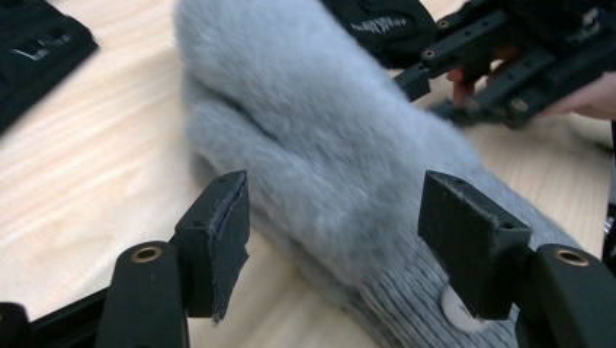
Query: Would pixel x=452, y=241 be farther from the viewpoint than the fluffy mitten at x=313, y=131? (yes/no)
Result: No.
Query: Let me know the depth of pixel x=430, y=293.
Result: ~0.14m.
Query: Need depth of pixel x=549, y=263 from the camera.
Result: ~0.06m.
